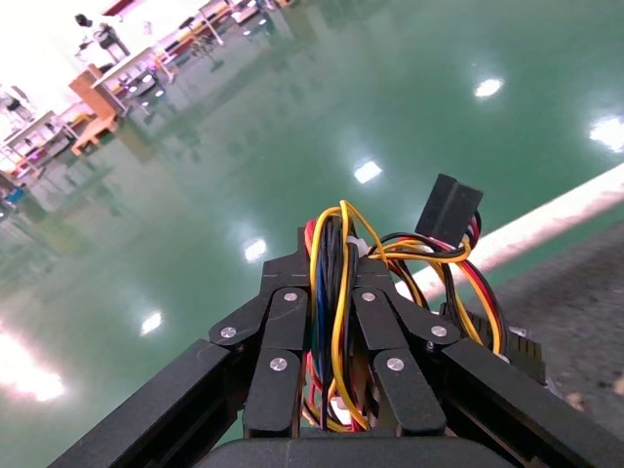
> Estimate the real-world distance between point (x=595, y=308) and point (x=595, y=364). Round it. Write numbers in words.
five centimetres
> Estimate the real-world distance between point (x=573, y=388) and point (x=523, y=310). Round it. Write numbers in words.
eight centimetres
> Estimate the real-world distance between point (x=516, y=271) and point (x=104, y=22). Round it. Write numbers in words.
six hundred seventy-five centimetres
